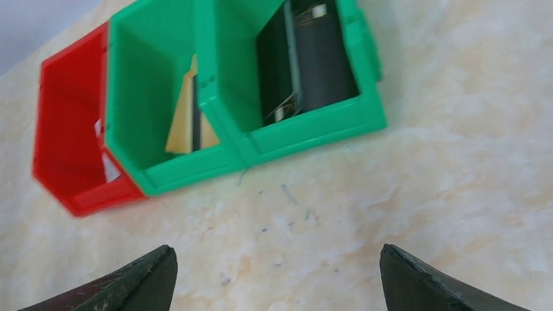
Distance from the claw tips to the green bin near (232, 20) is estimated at two hundred forty-five millimetres.
